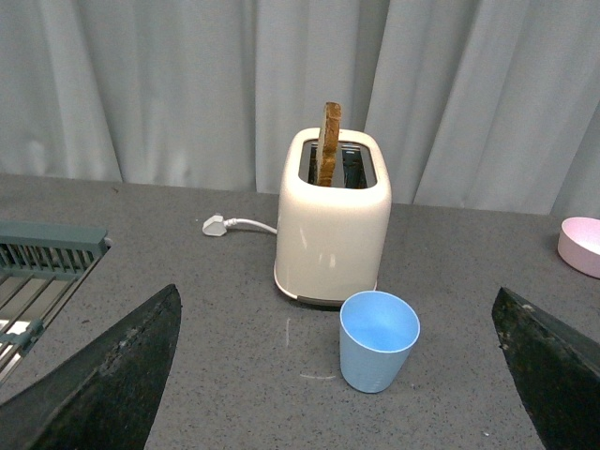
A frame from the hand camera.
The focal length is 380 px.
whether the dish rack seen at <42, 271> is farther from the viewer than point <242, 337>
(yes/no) Yes.
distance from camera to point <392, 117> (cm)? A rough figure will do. 63 centimeters.
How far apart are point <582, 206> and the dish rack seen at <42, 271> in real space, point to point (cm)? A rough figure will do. 98 centimeters.
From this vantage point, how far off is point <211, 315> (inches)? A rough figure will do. 18 inches.
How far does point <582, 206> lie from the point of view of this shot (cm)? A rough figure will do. 72 centimeters.
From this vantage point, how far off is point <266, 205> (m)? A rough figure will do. 0.70 meters.
